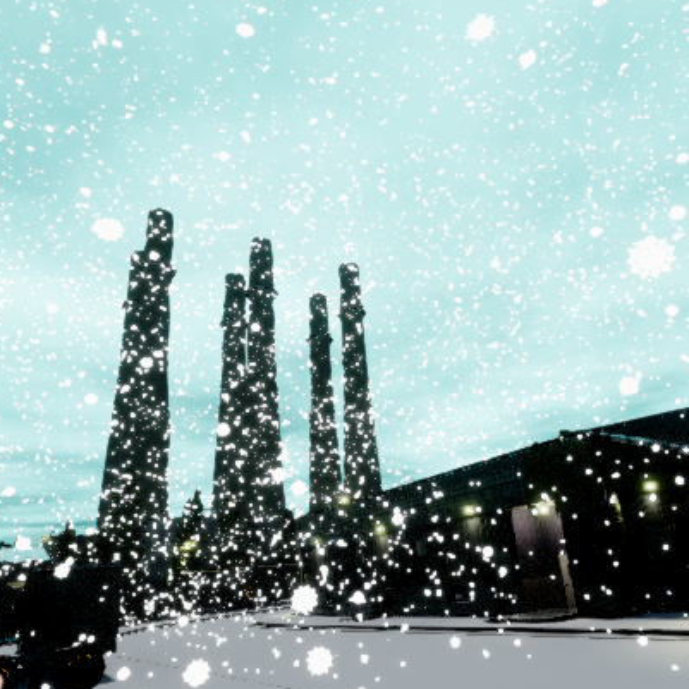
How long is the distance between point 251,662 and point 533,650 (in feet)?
36.3

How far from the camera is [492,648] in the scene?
1824 cm

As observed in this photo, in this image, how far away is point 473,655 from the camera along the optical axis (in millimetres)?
17225

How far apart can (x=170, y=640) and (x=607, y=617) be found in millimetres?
28180

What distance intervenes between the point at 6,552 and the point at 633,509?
76.0 m

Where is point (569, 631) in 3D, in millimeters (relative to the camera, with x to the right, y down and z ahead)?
(8574, 11028, 19298)

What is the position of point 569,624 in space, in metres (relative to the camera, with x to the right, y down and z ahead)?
(9.10, 11.42, 20.49)

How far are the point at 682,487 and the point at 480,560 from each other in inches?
446

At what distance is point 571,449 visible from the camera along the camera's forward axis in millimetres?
23965

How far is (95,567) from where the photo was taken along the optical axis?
19.1 m

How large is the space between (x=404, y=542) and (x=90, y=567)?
65.9ft

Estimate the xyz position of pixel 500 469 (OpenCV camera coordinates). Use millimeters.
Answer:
(8385, 6880, 27961)

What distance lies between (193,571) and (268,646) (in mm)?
50131

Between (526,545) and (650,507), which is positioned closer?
(650,507)

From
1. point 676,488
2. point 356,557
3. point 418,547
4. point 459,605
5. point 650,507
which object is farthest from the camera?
point 356,557

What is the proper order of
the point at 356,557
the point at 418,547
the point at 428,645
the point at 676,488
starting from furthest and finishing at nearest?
the point at 356,557
the point at 418,547
the point at 676,488
the point at 428,645

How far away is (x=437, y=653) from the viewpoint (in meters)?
18.4

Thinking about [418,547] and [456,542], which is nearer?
[456,542]

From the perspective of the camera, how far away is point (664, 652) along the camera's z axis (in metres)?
14.2

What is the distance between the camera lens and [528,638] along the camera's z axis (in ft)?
65.0

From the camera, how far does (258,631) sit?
1426 inches

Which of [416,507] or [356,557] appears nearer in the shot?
[416,507]

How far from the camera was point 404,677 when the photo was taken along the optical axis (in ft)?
48.2
